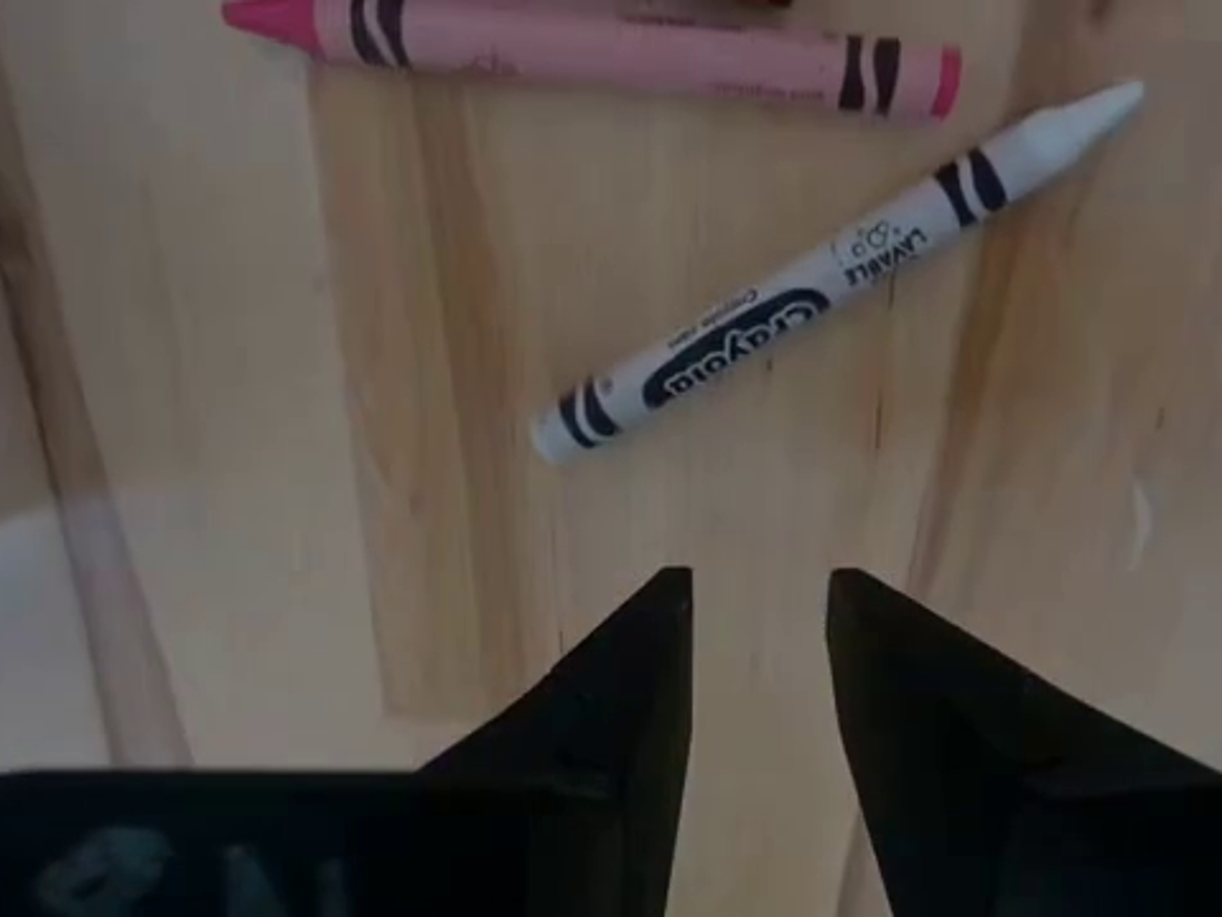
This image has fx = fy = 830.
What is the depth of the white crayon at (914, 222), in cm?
11.5
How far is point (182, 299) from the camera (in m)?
0.125
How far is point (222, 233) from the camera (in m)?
0.120
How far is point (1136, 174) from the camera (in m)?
0.109
